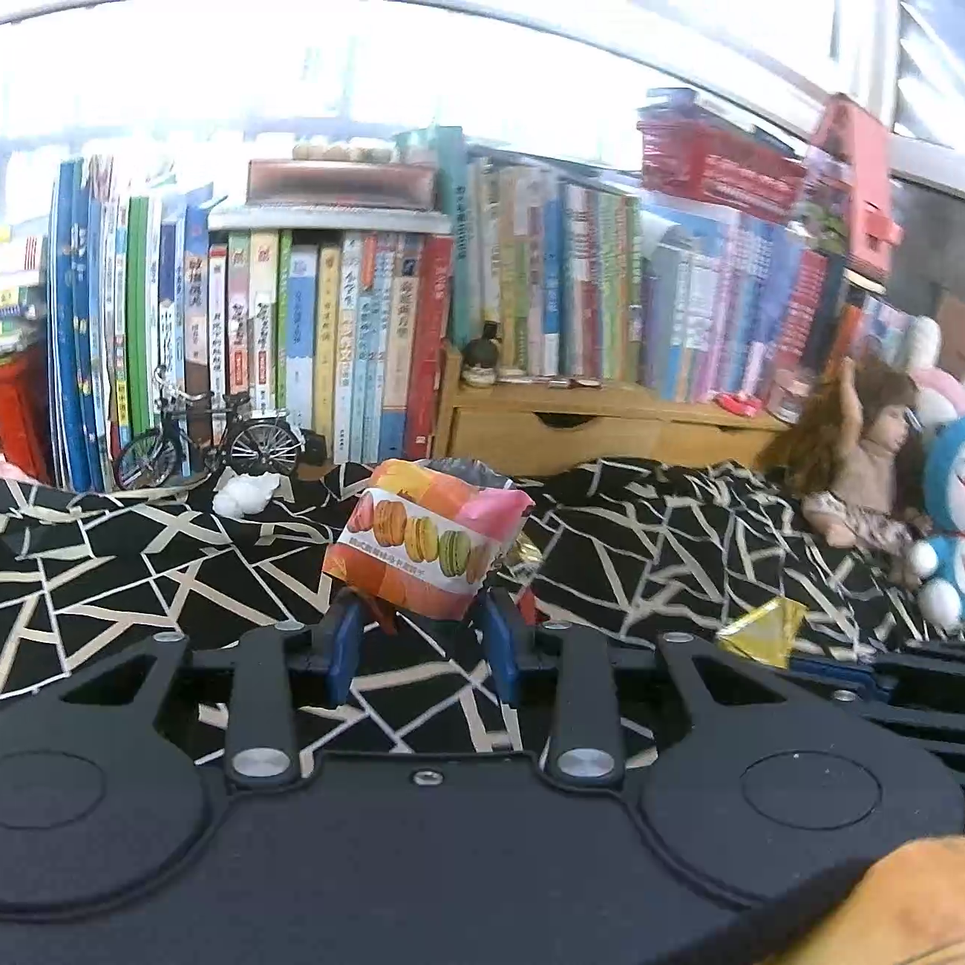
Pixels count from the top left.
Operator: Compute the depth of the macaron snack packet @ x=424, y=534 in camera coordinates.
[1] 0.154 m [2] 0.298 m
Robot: [1]
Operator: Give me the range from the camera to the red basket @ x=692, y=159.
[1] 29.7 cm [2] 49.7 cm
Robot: [2]
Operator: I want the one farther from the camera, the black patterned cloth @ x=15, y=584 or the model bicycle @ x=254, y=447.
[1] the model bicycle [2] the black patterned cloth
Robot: [1]
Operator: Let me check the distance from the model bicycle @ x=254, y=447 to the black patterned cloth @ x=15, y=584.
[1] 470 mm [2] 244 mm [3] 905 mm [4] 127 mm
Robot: [2]
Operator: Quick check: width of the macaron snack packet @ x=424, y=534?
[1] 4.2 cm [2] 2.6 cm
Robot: [1]
